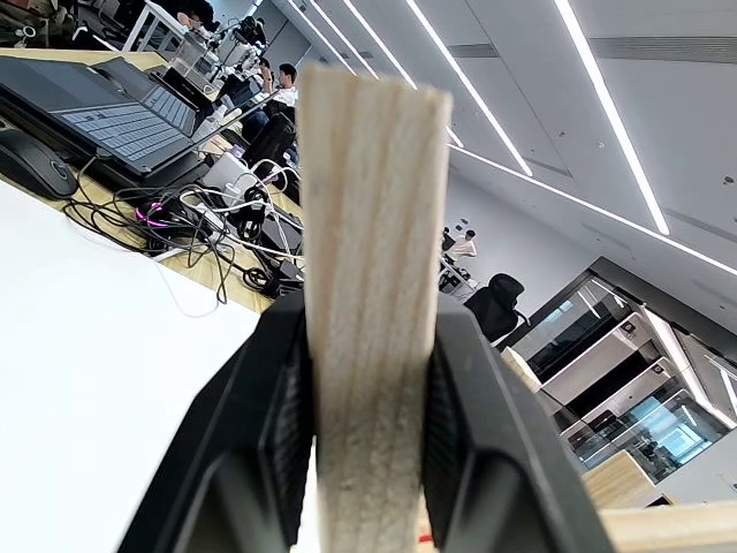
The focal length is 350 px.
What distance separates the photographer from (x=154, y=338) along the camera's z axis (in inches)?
14.10

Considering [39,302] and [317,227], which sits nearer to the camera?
[317,227]

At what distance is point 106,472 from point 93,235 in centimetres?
29.3

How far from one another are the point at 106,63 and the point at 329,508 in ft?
4.04

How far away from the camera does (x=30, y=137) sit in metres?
0.44

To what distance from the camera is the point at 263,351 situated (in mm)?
66

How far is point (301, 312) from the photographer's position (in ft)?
0.25

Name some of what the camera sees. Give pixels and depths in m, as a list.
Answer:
- laptop (105, 115): 0.613 m

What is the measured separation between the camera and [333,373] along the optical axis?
0.221 ft

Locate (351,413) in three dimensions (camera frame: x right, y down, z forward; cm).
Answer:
(-0.3, 2.5, 7.0)

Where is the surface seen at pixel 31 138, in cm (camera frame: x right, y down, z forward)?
(-43.0, -19.1, 43.8)

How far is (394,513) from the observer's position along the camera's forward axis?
0.262 feet

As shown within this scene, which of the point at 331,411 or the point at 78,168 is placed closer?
the point at 331,411

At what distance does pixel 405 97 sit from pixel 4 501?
29.1cm

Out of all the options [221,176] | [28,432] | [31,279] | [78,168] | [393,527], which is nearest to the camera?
[393,527]

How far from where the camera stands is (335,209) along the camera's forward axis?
6.0 cm

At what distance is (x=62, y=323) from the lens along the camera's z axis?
0.30 metres

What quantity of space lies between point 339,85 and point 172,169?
0.72 metres
